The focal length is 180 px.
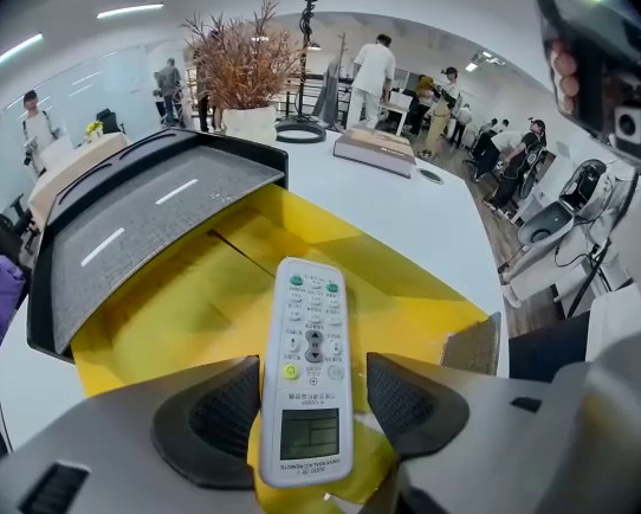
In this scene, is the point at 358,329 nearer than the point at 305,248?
Yes

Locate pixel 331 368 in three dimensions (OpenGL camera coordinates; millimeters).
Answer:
(6, -58, -82)

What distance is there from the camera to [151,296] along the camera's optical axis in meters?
0.114

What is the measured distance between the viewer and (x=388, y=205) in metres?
0.249

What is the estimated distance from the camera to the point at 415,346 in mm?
123

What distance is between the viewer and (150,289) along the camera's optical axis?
0.386 feet

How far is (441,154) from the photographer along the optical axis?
338.1 cm

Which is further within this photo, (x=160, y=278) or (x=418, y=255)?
(x=418, y=255)

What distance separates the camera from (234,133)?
290 millimetres

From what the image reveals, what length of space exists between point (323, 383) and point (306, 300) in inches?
1.76

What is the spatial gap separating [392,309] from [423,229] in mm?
145

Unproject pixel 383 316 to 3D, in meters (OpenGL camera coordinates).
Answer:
(0.051, -0.048, -0.136)

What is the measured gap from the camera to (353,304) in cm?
14.0

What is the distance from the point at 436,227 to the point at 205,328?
29.6 cm

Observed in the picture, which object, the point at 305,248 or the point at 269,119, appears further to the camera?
the point at 269,119

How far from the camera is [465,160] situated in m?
3.567

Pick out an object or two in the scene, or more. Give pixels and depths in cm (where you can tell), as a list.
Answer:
- remote (308,316): 9.4 cm
- yellow container (174,307): 11.4 cm
- grey lid (138,229)

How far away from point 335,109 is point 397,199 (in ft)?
10.315
